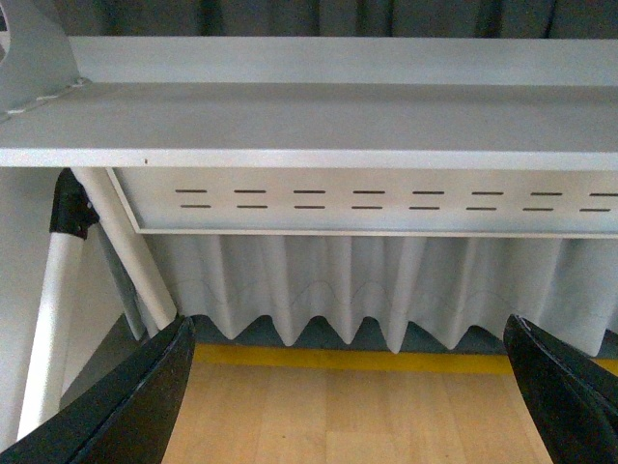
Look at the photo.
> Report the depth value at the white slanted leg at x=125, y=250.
22.9 inches
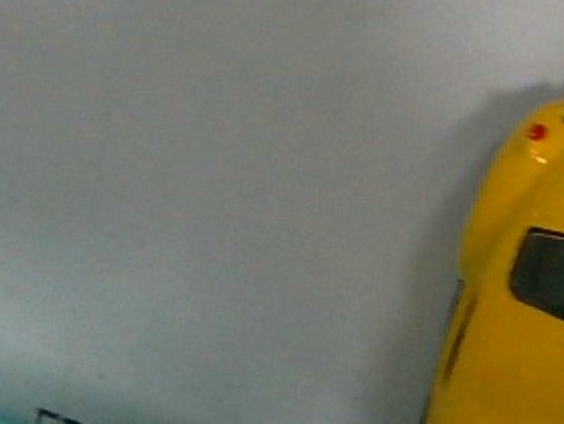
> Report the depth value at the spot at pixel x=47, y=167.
7.4 inches
